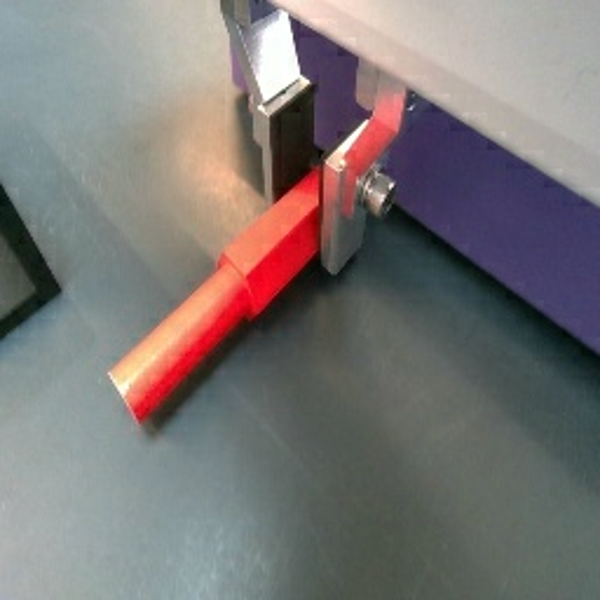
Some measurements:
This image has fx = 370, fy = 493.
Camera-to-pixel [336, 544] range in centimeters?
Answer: ~10.4 cm.
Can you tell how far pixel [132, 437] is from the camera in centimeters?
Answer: ~11.6 cm.
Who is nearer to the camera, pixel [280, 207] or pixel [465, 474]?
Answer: Pixel [465, 474].
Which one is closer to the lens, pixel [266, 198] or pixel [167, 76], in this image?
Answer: Pixel [266, 198].
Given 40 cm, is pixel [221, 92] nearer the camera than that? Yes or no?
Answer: Yes.
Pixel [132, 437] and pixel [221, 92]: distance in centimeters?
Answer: ~15.3 cm.
